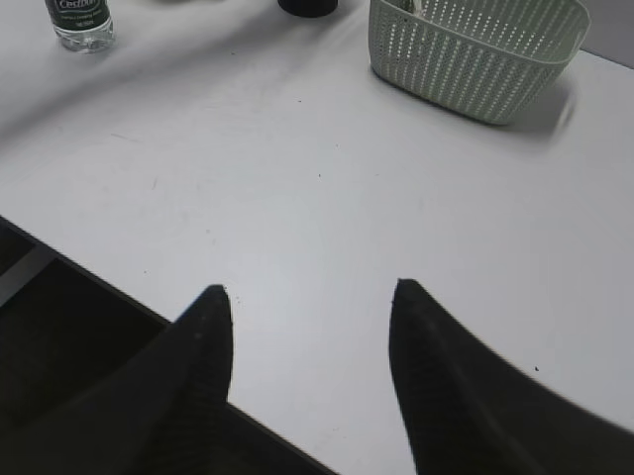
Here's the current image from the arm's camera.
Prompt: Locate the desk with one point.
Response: (x=327, y=188)

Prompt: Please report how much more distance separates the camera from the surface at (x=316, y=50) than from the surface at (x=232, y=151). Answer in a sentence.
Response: Taking the surface at (x=232, y=151) as the reference, the surface at (x=316, y=50) is farther away by 10.7 cm.

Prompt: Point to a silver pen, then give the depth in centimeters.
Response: I don't see a silver pen.

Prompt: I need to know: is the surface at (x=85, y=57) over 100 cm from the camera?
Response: No

